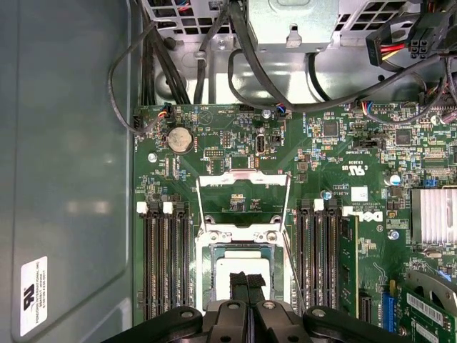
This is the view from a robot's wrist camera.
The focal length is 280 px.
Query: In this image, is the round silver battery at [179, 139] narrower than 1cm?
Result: Nope.
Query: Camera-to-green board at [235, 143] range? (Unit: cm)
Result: 23.2
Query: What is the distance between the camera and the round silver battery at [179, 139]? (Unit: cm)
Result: 22.8
